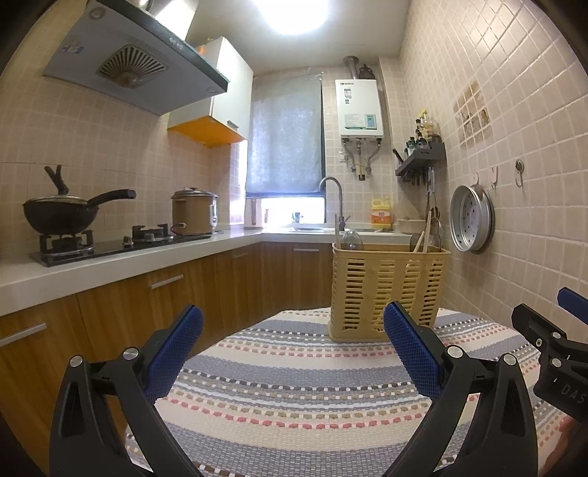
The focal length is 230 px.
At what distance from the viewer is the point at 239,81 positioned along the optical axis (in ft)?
4.363

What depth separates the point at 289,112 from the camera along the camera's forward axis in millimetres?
1741

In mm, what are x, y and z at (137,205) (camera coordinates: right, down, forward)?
(-874, -210, 1030)

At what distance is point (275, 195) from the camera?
6.102 ft

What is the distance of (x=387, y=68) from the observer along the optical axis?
4.426ft

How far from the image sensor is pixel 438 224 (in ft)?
3.174

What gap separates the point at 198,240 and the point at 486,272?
1.117m

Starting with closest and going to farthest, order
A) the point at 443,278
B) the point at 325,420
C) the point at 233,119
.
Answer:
the point at 325,420
the point at 443,278
the point at 233,119

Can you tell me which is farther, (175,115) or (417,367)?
(175,115)

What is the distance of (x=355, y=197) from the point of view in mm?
1703

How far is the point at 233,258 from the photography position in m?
1.013

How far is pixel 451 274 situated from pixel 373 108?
52.29 inches

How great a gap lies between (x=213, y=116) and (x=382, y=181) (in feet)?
4.236

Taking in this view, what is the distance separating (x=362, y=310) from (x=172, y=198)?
114.9cm

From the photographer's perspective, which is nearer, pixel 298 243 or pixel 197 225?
pixel 197 225

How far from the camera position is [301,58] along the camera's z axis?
1510mm

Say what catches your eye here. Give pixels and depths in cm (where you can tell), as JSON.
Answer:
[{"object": "tan slotted plastic utensil basket", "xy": [387, 292], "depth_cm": 30.4}, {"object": "clear spoon", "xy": [351, 240]}, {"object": "striped woven cloth", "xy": [294, 396], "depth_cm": 20.8}, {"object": "counter", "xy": [110, 264], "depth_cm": 38.6}]

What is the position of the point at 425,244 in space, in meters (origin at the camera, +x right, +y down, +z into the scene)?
(0.202, 0.002, 0.308)
